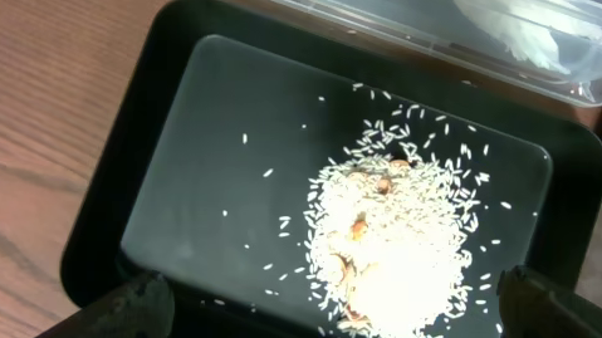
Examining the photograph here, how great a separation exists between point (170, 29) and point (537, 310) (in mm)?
237

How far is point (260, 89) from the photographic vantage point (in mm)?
266

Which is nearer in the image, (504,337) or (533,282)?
(533,282)

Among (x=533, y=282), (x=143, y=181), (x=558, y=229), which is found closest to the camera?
(x=533, y=282)

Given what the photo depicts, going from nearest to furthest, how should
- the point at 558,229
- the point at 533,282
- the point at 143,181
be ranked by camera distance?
the point at 533,282 → the point at 558,229 → the point at 143,181

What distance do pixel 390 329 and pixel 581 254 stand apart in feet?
0.390

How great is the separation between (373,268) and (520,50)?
160mm

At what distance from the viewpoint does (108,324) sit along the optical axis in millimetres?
80

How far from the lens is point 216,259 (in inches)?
10.50

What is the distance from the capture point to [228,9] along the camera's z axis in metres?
0.237

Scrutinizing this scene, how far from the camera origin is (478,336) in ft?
0.832

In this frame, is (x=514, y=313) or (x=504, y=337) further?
(x=504, y=337)

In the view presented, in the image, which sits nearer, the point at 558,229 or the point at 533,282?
the point at 533,282

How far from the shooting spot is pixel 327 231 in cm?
25.9

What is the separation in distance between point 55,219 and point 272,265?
14.5cm

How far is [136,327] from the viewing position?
3.52 inches

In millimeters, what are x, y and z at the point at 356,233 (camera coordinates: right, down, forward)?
(34, 39, 251)

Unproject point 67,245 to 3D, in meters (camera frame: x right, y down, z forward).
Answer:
(-0.127, 0.042, 0.234)

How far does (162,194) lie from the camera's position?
0.887 feet

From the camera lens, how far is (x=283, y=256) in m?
0.263

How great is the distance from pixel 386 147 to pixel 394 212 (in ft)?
0.137

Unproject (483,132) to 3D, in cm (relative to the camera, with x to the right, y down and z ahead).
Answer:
(11.8, -2.3, 25.5)

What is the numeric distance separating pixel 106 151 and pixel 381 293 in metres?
0.182
